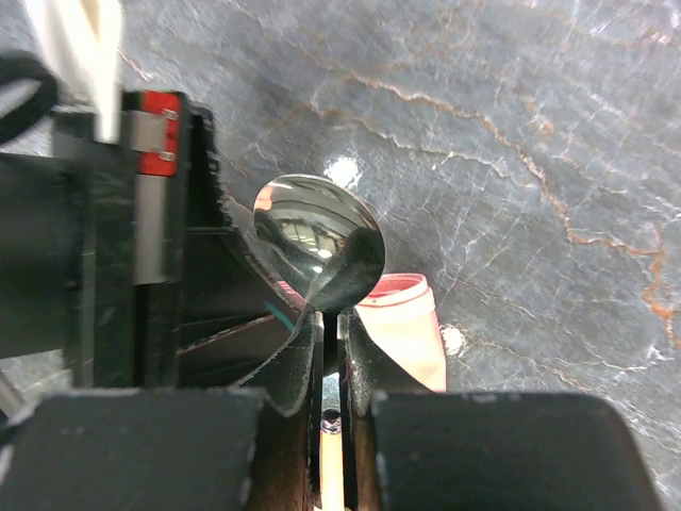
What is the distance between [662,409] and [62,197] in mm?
248

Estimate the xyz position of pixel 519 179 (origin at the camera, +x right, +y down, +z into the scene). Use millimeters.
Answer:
(83, -35, 190)

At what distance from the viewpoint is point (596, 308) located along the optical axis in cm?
18.8

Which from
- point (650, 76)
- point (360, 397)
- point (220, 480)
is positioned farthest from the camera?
point (650, 76)

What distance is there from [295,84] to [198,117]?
0.324 feet

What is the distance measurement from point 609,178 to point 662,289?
0.055 meters

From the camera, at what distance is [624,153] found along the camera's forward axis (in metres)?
0.181

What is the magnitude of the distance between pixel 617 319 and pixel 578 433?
189 mm

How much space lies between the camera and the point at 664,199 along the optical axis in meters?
0.180

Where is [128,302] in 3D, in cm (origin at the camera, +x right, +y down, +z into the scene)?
(-5.4, 1.2, 10.6)

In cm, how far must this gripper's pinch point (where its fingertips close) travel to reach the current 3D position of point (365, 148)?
9.0

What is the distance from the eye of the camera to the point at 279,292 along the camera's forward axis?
0.553ft

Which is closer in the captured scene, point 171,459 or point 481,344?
point 171,459

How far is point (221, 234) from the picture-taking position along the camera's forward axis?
13.8cm

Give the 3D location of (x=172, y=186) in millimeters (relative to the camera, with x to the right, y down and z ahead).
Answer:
(-43, -18, 108)

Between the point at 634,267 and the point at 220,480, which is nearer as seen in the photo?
the point at 220,480

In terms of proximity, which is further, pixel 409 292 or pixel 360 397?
pixel 409 292

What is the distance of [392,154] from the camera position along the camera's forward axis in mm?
198

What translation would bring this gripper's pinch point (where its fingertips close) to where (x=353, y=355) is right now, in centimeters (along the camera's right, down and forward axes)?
(0.5, 0.2, -5.1)

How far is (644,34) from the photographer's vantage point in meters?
0.177

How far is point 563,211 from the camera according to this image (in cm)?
18.8

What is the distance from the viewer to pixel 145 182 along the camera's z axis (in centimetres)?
10.3

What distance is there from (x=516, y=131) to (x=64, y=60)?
0.172 m

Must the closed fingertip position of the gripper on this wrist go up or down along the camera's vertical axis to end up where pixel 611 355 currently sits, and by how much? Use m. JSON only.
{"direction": "down", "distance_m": 0.024}

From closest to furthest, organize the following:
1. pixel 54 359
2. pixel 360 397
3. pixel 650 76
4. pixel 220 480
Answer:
pixel 220 480, pixel 360 397, pixel 650 76, pixel 54 359

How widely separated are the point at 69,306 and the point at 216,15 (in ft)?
0.551

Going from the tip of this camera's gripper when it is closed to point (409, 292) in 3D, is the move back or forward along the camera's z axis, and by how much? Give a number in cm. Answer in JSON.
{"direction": "forward", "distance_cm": 3.3}
